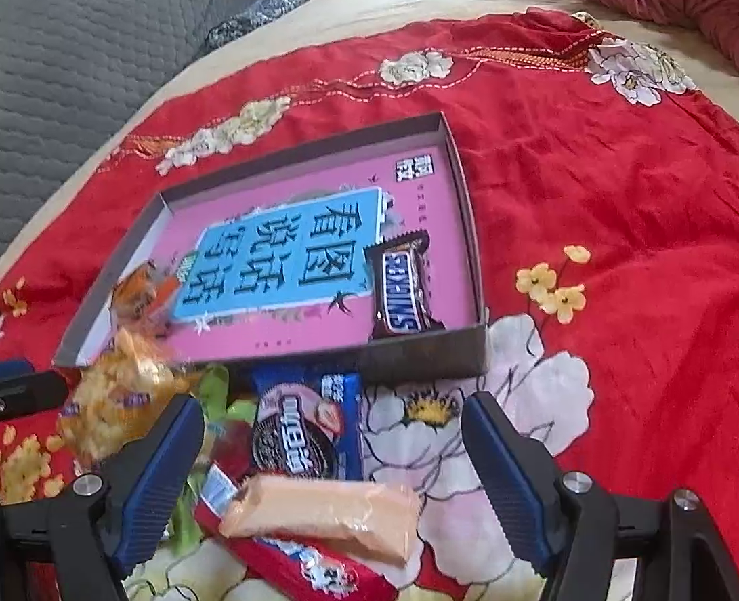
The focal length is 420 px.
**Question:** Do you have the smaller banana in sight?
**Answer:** Nope.

